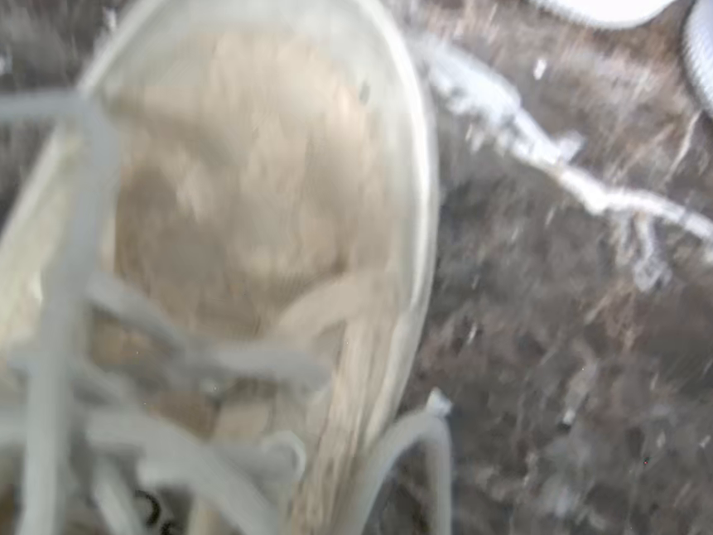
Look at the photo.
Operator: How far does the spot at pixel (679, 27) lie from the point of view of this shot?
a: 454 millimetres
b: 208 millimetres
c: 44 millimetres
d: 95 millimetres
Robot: b
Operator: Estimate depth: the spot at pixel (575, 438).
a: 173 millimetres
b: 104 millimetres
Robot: a
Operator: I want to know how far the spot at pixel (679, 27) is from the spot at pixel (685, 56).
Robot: 9 millimetres
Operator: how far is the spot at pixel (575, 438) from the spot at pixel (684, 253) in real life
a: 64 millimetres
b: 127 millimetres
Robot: a
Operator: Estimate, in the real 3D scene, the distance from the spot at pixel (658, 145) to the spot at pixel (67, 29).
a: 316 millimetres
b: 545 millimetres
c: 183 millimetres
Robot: c
